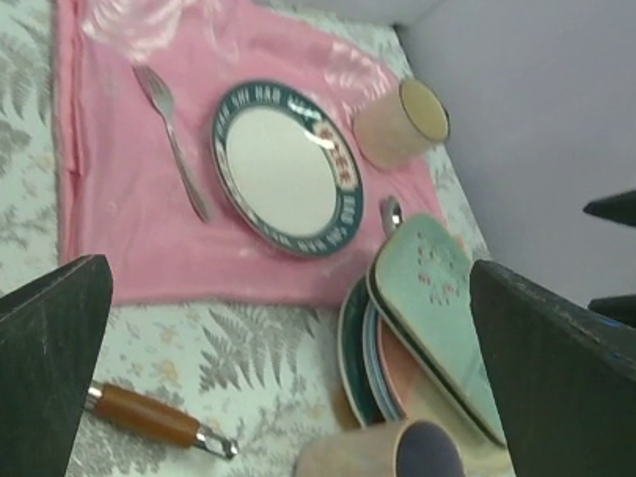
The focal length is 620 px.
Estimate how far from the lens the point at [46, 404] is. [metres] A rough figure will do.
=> About 0.11 metres.
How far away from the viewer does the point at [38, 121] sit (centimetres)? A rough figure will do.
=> About 48 centimetres.
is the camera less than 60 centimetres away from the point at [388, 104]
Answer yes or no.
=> No.
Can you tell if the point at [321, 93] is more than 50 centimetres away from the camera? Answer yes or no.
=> Yes.
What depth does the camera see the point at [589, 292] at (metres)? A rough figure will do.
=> About 0.85 metres.
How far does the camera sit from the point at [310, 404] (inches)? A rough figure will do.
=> About 22 inches.
